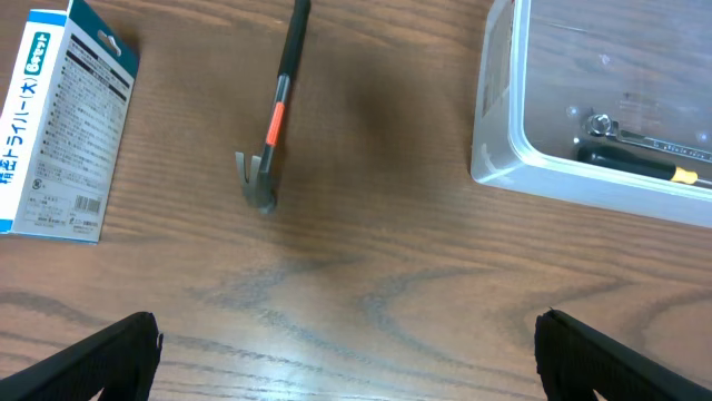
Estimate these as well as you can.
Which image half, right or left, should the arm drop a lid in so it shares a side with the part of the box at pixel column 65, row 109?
left
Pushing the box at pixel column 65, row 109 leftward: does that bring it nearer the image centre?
no
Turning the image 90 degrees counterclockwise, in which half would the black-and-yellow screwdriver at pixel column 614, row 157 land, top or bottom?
top
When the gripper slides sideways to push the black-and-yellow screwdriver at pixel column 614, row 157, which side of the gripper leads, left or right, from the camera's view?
right
